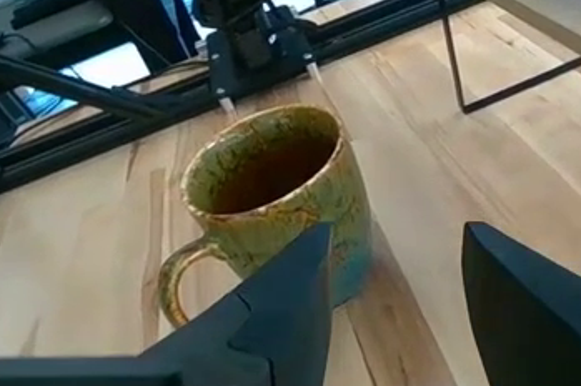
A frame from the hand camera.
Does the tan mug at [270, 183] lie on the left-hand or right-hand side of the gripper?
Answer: The tan mug at [270, 183]? left.
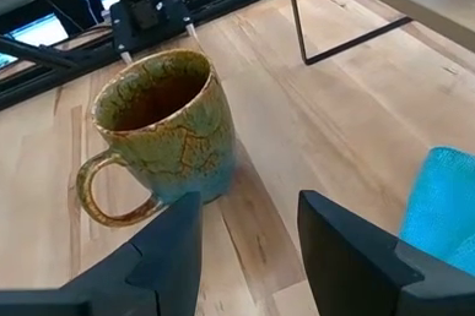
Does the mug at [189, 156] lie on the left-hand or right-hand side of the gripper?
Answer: The mug at [189, 156]? left.
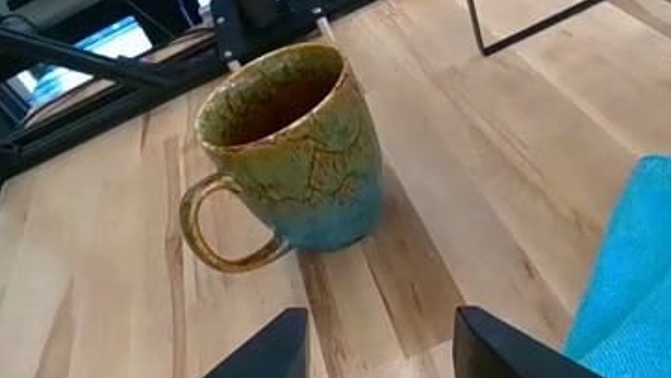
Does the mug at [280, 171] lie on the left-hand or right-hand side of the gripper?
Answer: The mug at [280, 171]? left.
